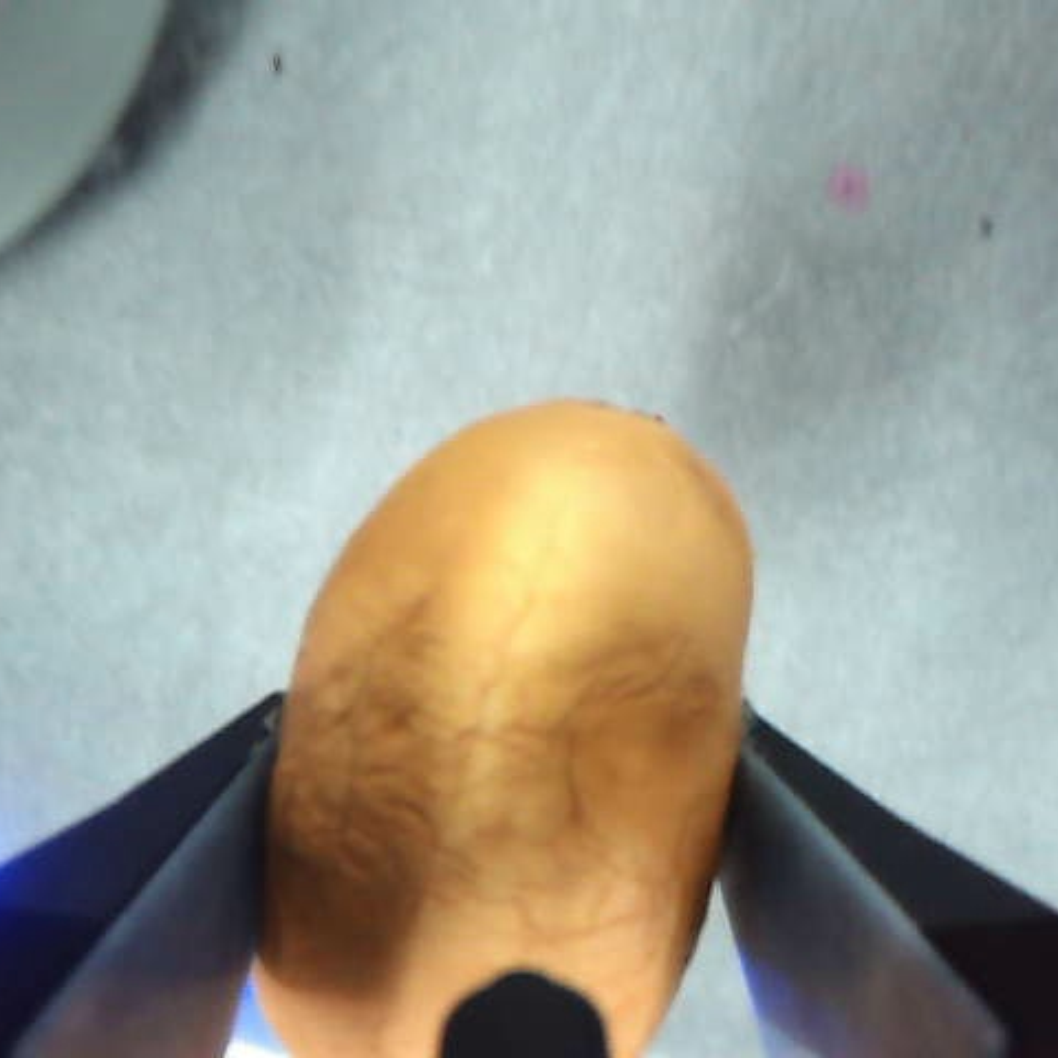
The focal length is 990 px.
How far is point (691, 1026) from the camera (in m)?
0.295
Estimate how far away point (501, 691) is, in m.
0.091
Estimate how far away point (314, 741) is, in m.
0.100
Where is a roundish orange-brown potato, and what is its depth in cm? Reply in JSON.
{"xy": [516, 717], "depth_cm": 9.0}
